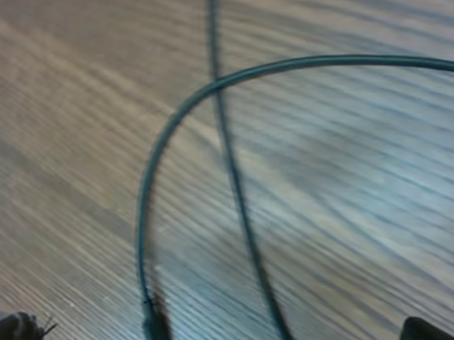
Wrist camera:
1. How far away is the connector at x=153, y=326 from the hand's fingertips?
From the end effector fingertips to the connector at x=153, y=326 it is 13.9 centimetres.
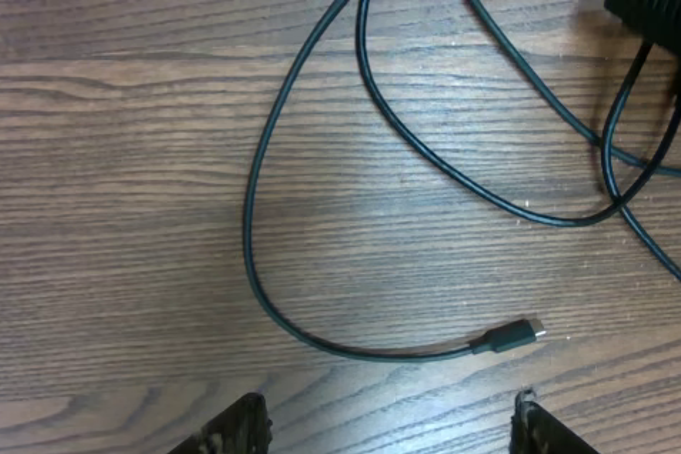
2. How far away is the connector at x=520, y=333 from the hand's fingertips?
From the end effector fingertips to the connector at x=520, y=333 it is 17.3 centimetres.
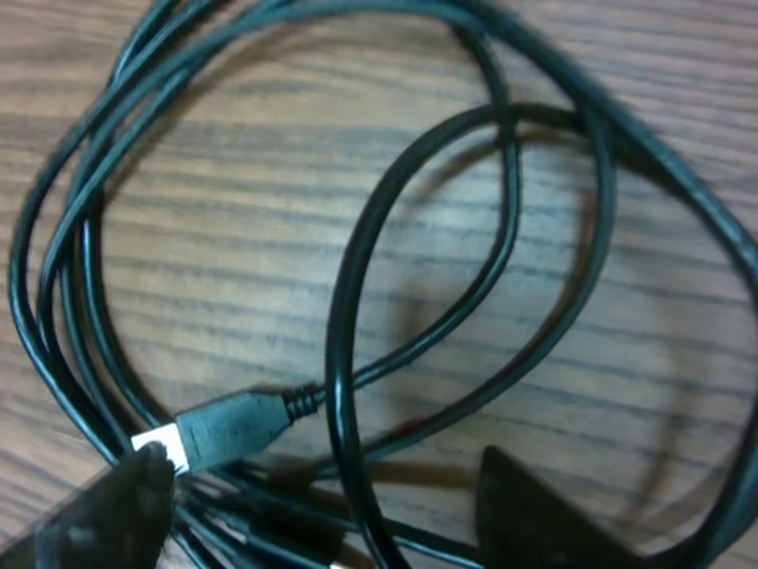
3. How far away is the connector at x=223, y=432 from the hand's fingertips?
From the end effector fingertips to the connector at x=223, y=432 it is 4.9 centimetres.
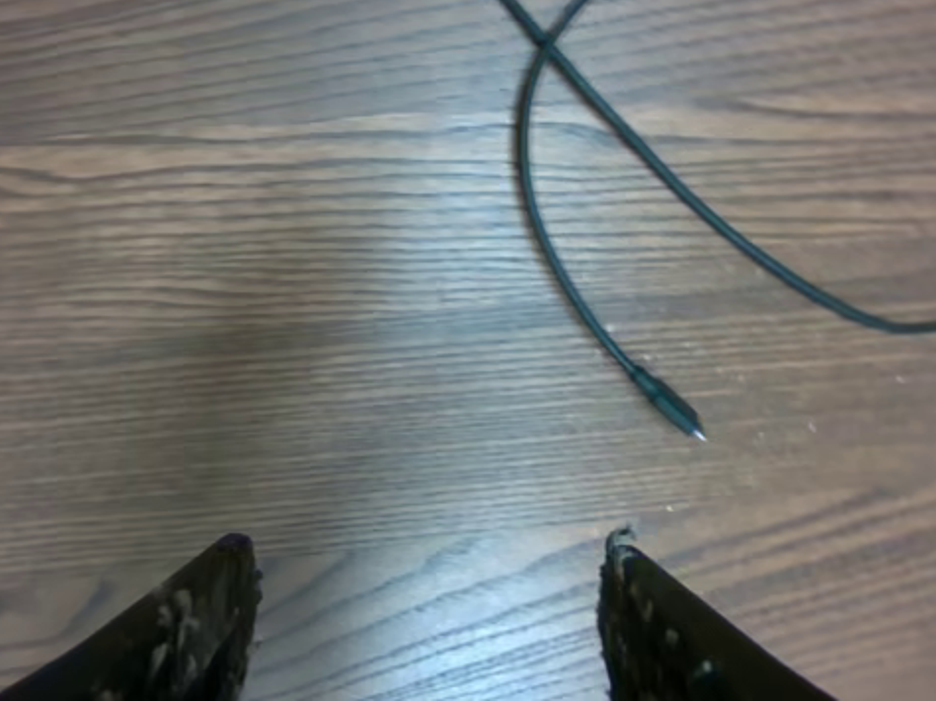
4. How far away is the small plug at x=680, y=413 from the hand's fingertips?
From the end effector fingertips to the small plug at x=680, y=413 it is 18.0 centimetres.
